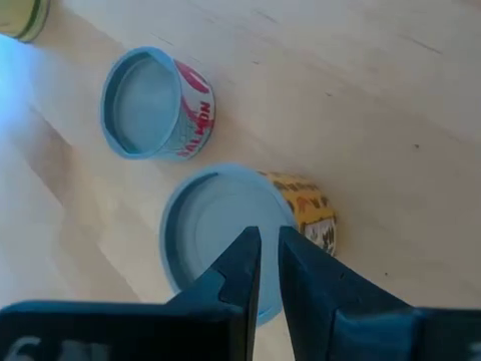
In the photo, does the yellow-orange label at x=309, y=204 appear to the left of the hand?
no

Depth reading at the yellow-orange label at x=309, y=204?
13.8 cm

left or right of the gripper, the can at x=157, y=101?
left

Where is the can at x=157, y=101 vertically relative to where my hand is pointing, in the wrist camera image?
up: 3.6 cm

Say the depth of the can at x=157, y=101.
18.8 cm

